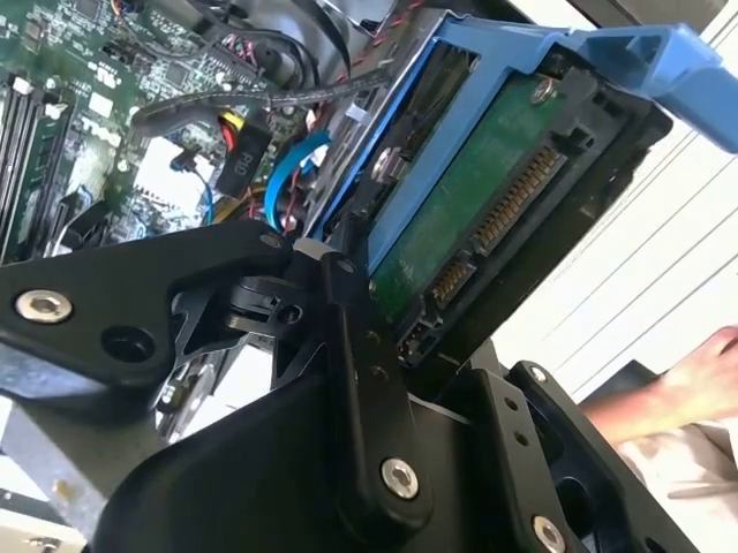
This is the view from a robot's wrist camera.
From the camera, how far is the spot at (x=564, y=198)?
A: 3.0 cm
B: 15.5 cm
C: 5.2 cm
D: 8.9 cm
D

Need depth of the spot at (x=321, y=448) from the camera.
A: 7.2 cm
B: 15.2 cm
C: 32.0 cm
D: 3.4 cm
A

What's the camera depth reading for the spot at (x=283, y=501)?
A: 2.9 cm
B: 13.4 cm
C: 6.2 cm
D: 1.3 cm
C

I'd like the distance from the camera to the spot at (x=518, y=274).
A: 9.8 cm
B: 2.6 cm
C: 5.0 cm
A

What's the distance from my viewpoint to the spot at (x=532, y=201)?
A: 9.2 cm
B: 82.3 cm
C: 19.1 cm
D: 39.7 cm
A

What is the distance between the camera and the spot at (x=569, y=474)?
A: 29.1 cm
B: 9.8 cm
C: 16.9 cm
B

